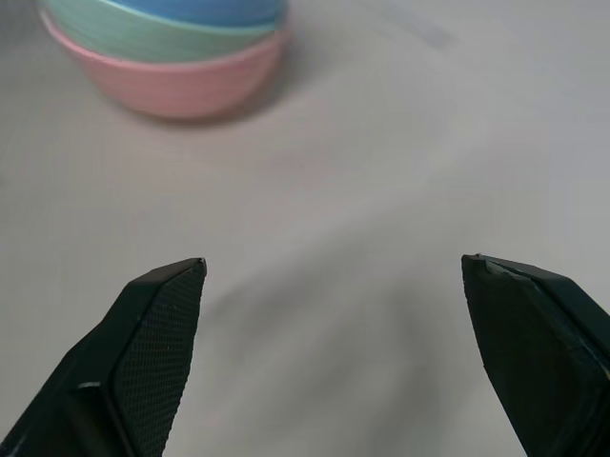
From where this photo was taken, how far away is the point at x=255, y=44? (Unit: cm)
20.2 centimetres
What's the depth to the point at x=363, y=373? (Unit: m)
0.154 metres
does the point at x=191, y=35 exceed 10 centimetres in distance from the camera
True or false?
true
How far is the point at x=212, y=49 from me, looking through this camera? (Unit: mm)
190 millimetres
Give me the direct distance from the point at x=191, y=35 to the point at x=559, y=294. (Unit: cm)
18.6 centimetres
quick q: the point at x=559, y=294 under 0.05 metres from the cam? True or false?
false
